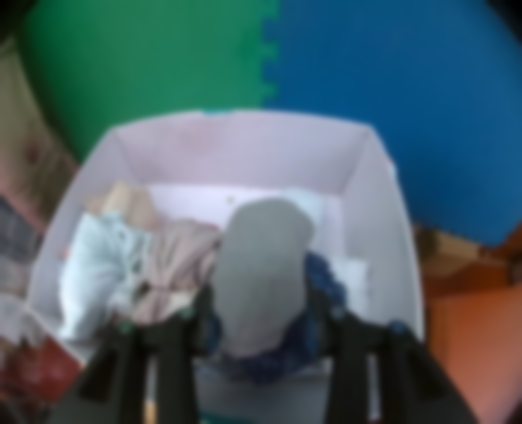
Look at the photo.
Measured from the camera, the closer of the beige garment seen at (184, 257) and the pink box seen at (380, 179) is the beige garment.
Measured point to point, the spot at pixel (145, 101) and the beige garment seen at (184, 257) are 400 mm apart.
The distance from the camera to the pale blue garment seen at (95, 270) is 104 mm.
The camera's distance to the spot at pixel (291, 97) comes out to 318 mm.
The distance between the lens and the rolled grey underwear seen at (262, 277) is 86 mm.
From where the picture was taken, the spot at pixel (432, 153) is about 306 mm away.
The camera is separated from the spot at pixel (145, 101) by 343 mm.
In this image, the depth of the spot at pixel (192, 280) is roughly 118 mm.
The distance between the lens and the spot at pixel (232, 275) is 87 mm.
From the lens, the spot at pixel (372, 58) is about 217 mm away.
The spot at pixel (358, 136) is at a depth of 186 mm.
